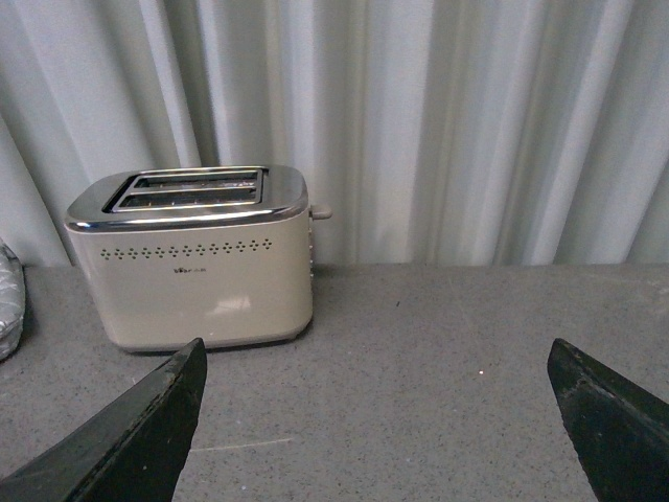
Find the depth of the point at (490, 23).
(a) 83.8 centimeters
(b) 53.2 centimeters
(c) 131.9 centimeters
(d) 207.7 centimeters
b
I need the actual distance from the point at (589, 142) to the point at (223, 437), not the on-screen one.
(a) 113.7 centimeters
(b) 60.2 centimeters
b
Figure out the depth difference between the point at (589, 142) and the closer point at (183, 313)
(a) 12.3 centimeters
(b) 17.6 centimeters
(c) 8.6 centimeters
a
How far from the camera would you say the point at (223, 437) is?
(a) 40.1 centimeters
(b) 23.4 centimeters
a
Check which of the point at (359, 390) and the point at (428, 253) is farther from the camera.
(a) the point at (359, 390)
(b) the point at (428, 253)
b
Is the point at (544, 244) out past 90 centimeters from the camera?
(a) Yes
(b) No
b
